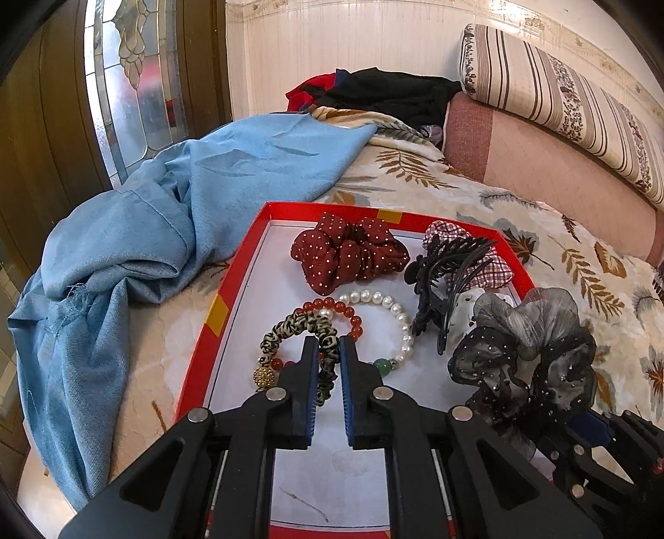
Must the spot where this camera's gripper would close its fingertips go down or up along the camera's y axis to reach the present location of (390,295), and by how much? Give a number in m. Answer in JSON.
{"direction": "up", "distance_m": 0.020}

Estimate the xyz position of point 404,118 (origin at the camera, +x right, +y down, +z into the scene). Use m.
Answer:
(0.181, -0.389, 0.519)

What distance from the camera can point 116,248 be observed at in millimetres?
154

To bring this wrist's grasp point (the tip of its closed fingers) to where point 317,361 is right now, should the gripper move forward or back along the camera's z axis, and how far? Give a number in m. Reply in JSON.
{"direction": "back", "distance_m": 0.028}

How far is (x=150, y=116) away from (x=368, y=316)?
942 millimetres

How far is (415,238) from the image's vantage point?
0.826ft

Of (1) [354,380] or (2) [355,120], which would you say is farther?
(2) [355,120]

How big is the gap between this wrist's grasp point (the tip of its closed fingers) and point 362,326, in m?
0.050

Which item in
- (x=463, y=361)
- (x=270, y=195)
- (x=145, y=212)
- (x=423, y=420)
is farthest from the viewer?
(x=270, y=195)

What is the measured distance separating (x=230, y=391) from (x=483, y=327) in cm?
15.5

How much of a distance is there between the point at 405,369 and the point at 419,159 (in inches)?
17.07

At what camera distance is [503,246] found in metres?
0.232

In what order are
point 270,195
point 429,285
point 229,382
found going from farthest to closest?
point 270,195 → point 429,285 → point 229,382

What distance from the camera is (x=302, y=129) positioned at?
1.580ft

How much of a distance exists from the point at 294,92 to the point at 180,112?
0.428m

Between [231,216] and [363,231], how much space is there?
140mm

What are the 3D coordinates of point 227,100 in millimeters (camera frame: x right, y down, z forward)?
(-428, -736, 809)

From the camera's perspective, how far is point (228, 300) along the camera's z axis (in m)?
0.171

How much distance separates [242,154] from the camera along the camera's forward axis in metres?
0.395

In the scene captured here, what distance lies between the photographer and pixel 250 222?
0.838ft

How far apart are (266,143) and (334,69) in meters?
0.541

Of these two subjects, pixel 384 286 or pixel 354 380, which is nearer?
pixel 354 380

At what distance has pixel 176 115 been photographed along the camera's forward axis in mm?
659

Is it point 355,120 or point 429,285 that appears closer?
point 429,285

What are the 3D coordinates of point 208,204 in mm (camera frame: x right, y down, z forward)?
(-129, -78, 241)

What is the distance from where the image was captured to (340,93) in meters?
0.581

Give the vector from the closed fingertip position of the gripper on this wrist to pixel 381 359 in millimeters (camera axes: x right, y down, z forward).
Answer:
(32, 16, 19)
